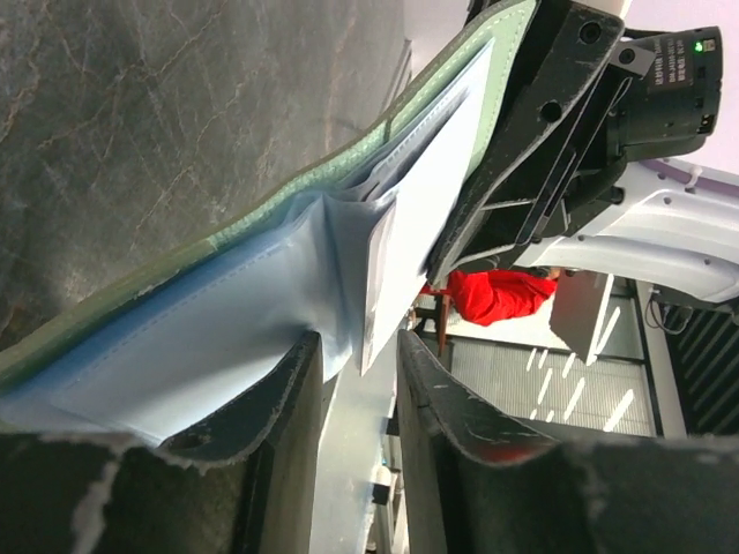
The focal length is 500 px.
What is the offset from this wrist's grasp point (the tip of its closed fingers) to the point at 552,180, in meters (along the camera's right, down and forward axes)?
(0.085, -0.062, 0.073)

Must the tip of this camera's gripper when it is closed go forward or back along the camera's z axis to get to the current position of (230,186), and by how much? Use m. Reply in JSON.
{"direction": "forward", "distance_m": 0.065}

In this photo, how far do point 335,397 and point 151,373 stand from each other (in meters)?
0.350

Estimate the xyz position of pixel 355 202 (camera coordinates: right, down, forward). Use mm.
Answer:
(-3, -17, 113)

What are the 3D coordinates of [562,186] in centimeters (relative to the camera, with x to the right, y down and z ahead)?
(9.0, -4.2, 23.4)

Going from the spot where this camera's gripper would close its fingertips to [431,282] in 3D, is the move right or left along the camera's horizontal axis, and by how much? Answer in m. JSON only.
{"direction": "right", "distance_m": 0.025}

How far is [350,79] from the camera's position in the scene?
383 millimetres

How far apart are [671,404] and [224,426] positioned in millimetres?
4901

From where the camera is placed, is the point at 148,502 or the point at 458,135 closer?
the point at 148,502

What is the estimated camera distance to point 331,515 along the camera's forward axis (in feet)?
1.609

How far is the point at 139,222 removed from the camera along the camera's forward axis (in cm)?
15.8

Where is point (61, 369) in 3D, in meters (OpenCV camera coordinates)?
(-0.059, 0.018, 0.095)

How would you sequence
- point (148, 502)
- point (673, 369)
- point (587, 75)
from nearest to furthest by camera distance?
1. point (148, 502)
2. point (587, 75)
3. point (673, 369)

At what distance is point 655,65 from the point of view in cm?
25.6

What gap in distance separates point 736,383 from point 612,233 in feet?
12.848

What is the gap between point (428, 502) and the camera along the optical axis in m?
0.074

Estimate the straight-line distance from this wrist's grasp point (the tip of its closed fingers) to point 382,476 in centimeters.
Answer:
70.0

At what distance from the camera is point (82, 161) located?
132mm

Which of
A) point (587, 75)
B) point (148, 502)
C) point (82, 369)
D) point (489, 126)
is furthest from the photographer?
point (587, 75)

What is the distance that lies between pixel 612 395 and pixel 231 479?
16.682 feet

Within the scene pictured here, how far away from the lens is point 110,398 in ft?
0.340

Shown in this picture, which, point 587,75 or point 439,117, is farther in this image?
point 587,75

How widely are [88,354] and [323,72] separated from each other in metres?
0.267

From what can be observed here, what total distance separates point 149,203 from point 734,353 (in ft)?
14.210

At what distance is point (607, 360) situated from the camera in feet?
15.748

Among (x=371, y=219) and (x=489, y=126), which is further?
(x=489, y=126)

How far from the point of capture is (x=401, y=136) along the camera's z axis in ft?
0.376
